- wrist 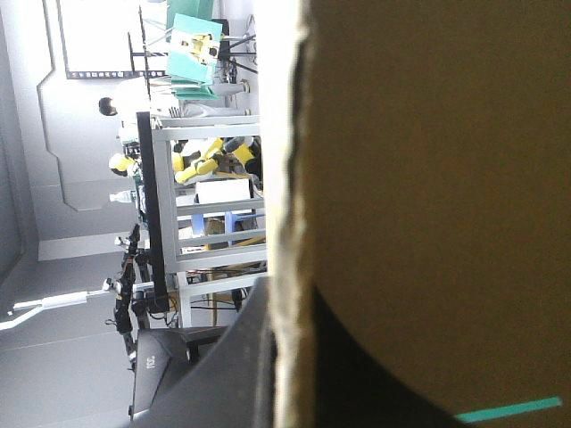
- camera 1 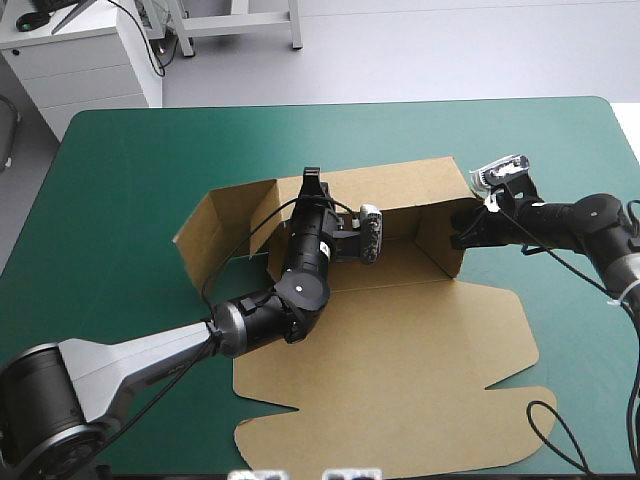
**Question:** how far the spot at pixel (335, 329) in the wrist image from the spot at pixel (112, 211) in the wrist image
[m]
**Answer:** 7.49 m.

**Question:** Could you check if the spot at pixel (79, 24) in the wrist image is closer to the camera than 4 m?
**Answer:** No.

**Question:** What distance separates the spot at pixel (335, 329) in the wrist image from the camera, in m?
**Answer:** 0.09 m.

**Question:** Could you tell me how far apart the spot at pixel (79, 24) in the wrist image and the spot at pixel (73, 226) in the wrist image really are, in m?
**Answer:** 3.05 m.

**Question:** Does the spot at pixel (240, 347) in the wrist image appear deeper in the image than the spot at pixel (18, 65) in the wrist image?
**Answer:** No.

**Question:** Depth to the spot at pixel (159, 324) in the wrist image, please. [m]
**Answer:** 2.42 m.

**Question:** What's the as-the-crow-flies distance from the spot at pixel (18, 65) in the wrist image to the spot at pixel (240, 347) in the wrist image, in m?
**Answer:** 7.43 m.

